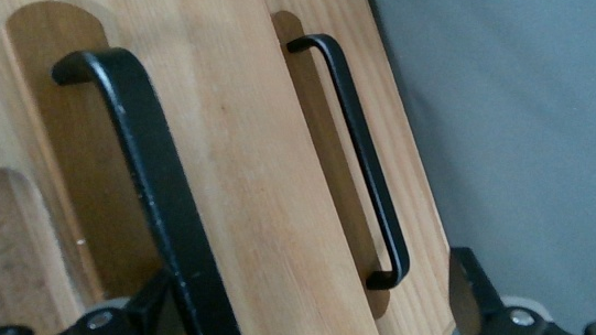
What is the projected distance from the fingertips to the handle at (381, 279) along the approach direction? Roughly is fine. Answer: 4 inches
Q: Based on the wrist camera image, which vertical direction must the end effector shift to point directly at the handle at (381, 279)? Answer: down
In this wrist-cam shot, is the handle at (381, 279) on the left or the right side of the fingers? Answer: right
